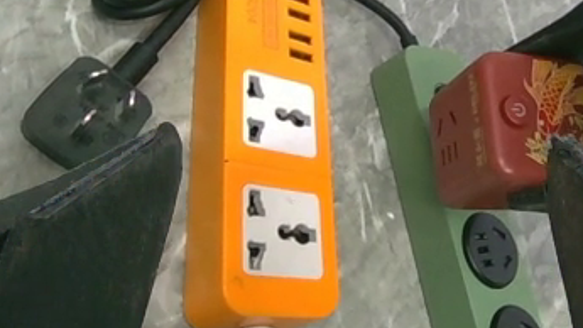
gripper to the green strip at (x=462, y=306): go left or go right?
It's right for the green strip at (x=462, y=306).
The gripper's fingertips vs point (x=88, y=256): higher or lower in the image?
In the image, the gripper's fingertips appear higher than point (x=88, y=256).
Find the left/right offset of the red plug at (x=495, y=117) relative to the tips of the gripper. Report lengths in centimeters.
4.9 cm right, roughly.
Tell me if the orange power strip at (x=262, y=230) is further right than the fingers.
No
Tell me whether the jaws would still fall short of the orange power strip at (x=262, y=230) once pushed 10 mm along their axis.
Yes
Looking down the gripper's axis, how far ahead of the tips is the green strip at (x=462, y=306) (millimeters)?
The green strip at (x=462, y=306): 28 mm.
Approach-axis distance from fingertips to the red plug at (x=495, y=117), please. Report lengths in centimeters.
Something like 7.5 cm.
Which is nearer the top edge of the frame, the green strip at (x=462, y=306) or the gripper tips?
The gripper tips are nearer the top of the frame than the green strip at (x=462, y=306).
